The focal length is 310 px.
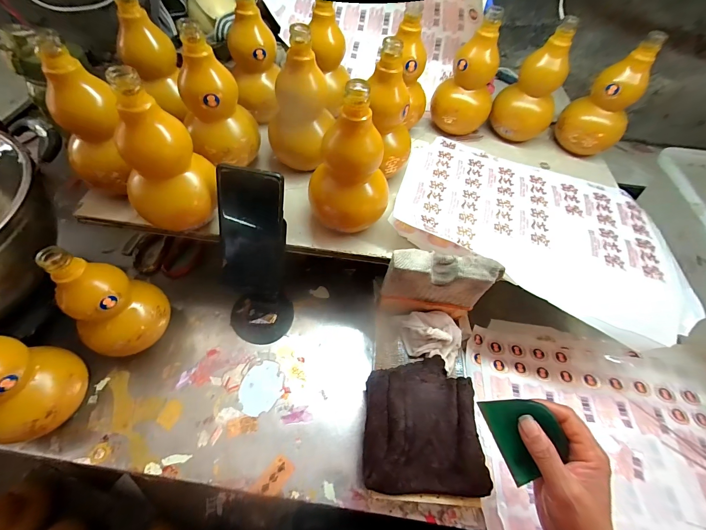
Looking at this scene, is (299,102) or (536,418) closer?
(536,418)

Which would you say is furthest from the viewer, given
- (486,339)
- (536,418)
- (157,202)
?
(486,339)

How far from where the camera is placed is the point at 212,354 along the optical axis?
0.441 meters

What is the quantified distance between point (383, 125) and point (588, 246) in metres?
0.341

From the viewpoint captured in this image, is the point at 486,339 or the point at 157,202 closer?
the point at 157,202

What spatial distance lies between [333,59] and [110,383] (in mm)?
557

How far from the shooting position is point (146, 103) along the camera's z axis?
295 millimetres

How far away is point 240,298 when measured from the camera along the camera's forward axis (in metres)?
0.491

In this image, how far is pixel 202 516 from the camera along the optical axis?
803mm

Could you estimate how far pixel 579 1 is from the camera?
23.47 inches

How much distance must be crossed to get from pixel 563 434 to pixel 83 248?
0.725 metres

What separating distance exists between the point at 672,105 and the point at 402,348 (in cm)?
95.5

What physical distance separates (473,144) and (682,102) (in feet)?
2.145

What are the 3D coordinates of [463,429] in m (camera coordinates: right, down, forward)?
(0.132, 0.195, 0.371)

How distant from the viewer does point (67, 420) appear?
1.246 ft

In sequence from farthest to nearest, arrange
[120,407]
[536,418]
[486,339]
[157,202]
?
[486,339] → [120,407] → [157,202] → [536,418]

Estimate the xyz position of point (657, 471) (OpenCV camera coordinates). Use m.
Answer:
(0.394, 0.267, 0.404)

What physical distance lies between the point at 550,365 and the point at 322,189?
0.436 metres

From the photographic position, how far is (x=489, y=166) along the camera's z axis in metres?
0.527

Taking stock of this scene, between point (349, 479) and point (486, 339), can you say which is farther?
point (486, 339)

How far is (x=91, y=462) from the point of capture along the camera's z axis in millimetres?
362

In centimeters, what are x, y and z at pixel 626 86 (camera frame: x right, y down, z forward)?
(41.5, -27.1, 47.4)

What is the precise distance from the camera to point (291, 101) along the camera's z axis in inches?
15.87
